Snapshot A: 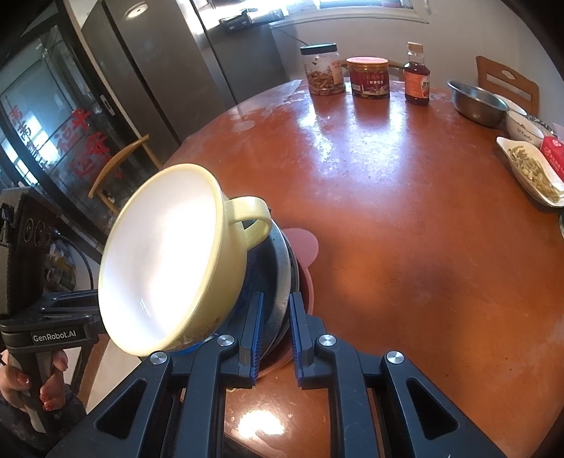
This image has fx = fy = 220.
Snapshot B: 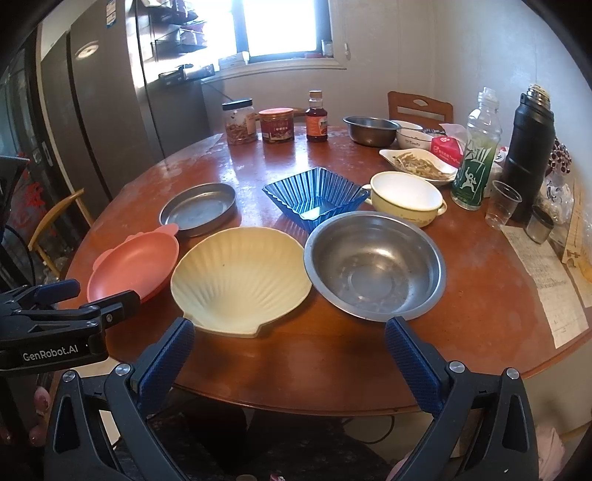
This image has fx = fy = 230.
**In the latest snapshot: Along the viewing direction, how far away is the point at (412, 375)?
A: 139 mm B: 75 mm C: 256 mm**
B: 75 mm

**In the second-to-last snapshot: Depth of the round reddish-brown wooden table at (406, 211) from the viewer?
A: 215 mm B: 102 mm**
A: 215 mm

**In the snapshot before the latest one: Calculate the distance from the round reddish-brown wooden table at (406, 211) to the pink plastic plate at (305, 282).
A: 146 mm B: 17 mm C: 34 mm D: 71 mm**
A: 146 mm

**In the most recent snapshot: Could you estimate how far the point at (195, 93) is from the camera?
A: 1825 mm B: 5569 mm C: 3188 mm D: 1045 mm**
D: 1045 mm

